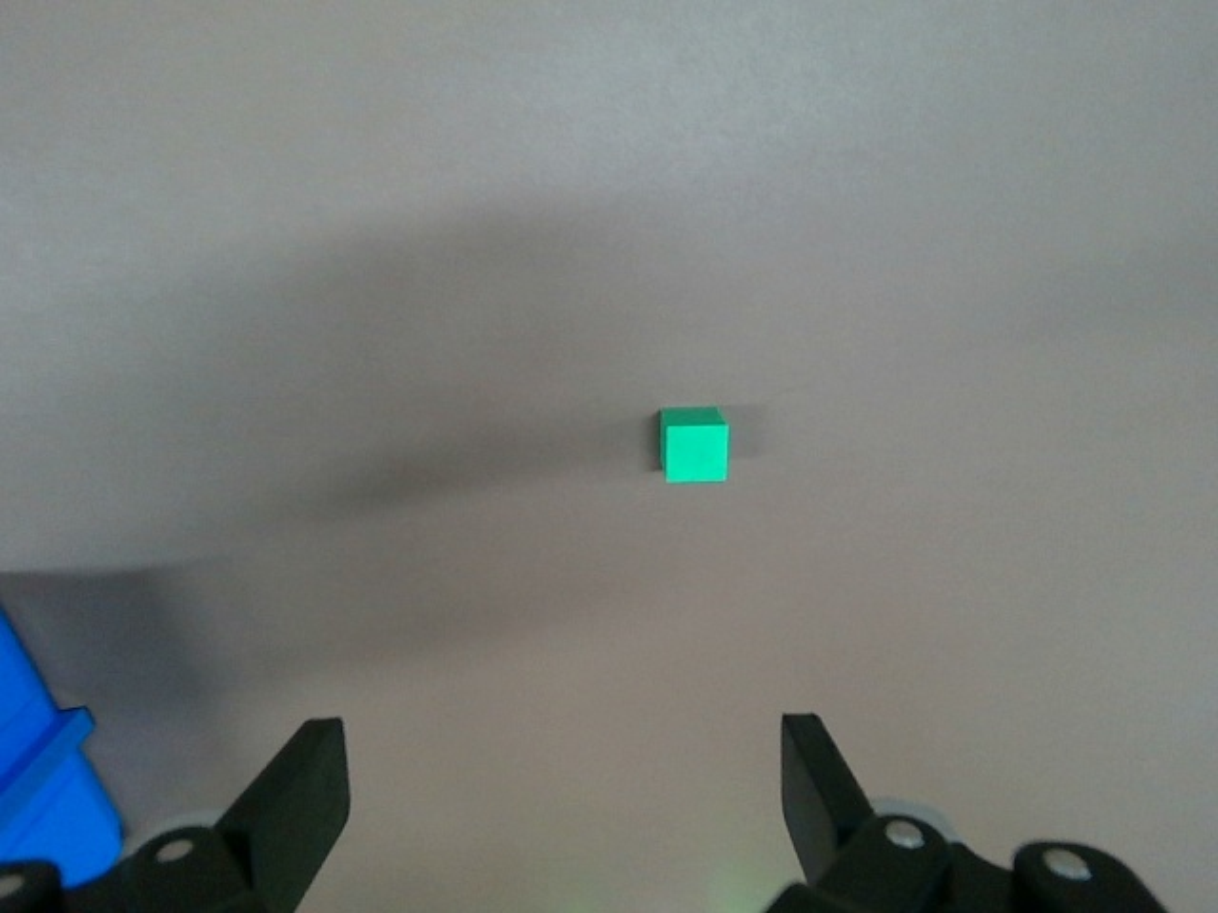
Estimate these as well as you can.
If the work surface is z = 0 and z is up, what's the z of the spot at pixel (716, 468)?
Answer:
1.4 in
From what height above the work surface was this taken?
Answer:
16.8 in
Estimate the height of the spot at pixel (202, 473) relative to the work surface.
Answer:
0.0 in
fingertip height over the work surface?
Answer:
11.7 in
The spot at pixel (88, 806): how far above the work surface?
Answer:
0.9 in
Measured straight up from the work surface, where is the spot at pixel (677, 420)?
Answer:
0.8 in
